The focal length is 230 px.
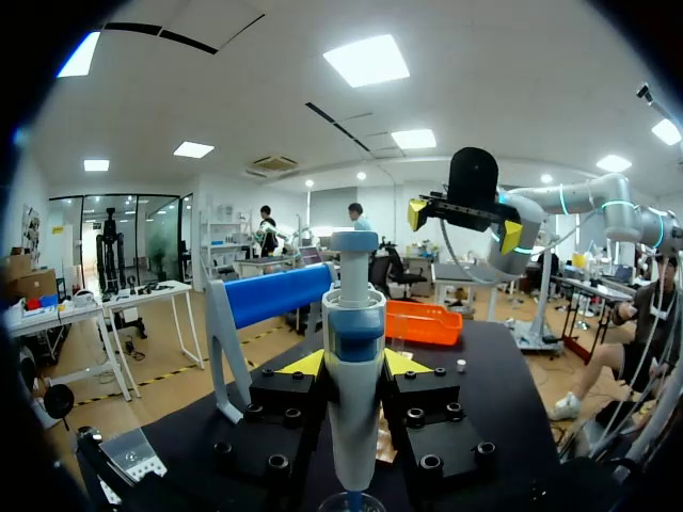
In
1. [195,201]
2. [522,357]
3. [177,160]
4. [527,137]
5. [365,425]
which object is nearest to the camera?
[365,425]

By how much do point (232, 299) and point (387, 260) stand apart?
199.7 centimetres

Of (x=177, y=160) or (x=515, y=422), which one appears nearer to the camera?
(x=515, y=422)

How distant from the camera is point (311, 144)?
324.9 centimetres

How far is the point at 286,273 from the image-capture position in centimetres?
38.6

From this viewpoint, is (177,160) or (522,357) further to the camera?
(177,160)

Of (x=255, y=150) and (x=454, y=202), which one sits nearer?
(x=454, y=202)

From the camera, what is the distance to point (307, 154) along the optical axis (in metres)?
3.654

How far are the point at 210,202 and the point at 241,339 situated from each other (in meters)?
3.403

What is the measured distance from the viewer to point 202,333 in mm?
2225

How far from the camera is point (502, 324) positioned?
2.546ft

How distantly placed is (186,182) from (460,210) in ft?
19.710

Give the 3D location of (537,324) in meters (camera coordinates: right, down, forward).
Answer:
(2.104, 0.658, 1.895)

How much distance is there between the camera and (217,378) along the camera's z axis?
31.1 cm

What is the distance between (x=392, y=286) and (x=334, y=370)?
398.3cm

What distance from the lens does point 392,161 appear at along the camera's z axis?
151.66 inches

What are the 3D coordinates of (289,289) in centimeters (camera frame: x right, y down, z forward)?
(-10.9, 3.9, 38.1)

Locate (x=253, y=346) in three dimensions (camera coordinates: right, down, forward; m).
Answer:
(-1.034, 0.822, 2.102)

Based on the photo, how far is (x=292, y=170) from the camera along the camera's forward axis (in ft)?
14.732

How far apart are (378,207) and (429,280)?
2.593 metres

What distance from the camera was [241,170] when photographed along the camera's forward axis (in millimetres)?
4119

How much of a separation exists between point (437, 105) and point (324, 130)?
1579mm

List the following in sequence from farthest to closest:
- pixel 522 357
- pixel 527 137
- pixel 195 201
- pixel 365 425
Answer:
1. pixel 195 201
2. pixel 527 137
3. pixel 522 357
4. pixel 365 425
